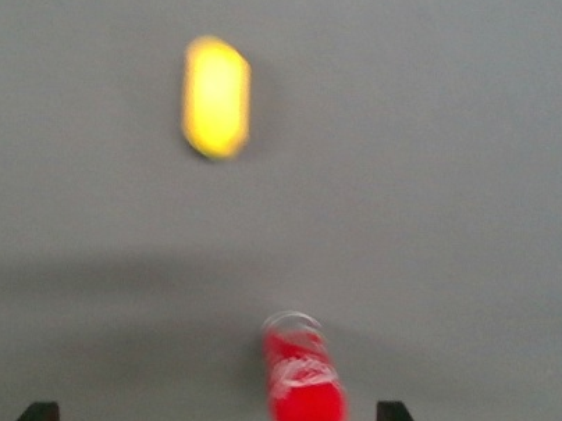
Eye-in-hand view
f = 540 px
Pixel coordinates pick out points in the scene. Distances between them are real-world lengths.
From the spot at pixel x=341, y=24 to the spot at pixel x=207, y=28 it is 101 millimetres.
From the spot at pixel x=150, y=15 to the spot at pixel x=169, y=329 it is 256 millimetres.
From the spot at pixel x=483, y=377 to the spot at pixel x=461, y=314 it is 70 millimetres.
